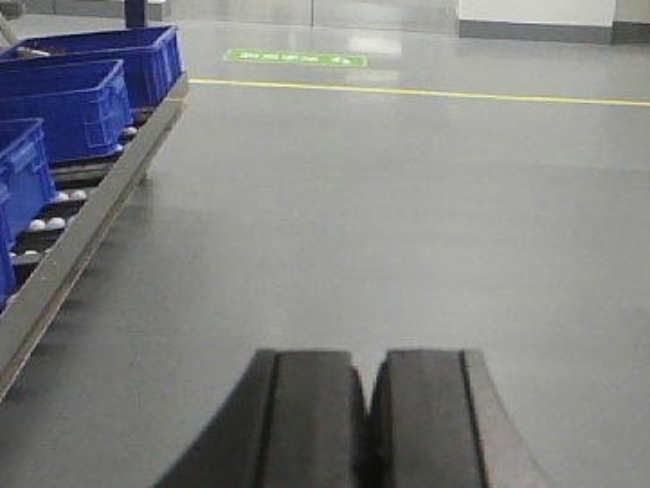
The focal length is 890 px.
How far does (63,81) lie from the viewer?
7.224 feet

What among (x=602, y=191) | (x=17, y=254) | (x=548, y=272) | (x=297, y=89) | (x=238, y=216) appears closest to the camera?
(x=17, y=254)

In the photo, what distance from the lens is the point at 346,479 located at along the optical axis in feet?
0.30

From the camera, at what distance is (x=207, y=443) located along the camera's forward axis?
0.10m

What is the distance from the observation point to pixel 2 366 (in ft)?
4.17

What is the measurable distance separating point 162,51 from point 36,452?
48.15 inches

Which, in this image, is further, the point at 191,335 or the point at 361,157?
the point at 361,157

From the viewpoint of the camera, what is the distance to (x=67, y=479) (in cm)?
153.7

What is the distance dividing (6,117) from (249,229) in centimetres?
77.9

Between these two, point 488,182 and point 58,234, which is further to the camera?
point 488,182

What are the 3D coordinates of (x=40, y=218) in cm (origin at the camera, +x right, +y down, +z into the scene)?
(-53.9, -5.0, 170.5)

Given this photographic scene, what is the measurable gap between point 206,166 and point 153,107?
0.66 metres

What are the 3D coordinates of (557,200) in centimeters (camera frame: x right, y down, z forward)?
(74.5, -13.8, 280.2)

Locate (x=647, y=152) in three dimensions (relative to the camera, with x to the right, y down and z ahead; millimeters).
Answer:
(1225, -347, 3300)

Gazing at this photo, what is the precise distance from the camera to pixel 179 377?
71.57 inches

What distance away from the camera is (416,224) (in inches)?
101.36

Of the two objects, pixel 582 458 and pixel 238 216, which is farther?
pixel 238 216

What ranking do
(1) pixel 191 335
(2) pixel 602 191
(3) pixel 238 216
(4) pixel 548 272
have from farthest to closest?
(2) pixel 602 191
(3) pixel 238 216
(4) pixel 548 272
(1) pixel 191 335

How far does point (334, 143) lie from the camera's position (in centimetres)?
326.2

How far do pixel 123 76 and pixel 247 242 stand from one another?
0.56 metres

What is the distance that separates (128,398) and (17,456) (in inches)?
9.13

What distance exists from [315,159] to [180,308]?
1137 mm

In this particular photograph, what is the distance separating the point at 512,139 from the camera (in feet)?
11.12
